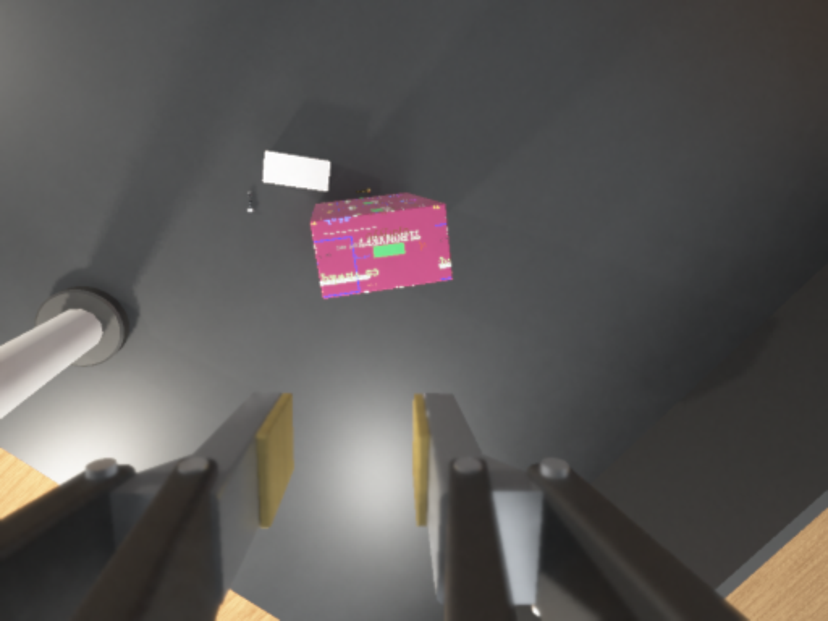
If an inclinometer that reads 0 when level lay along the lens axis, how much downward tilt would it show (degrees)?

72°

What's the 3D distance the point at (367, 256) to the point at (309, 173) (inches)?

7.6 in

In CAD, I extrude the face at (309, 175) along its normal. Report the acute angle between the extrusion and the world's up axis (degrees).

0°

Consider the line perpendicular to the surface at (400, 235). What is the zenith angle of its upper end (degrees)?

0°

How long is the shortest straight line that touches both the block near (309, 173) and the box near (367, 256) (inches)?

0.6 in

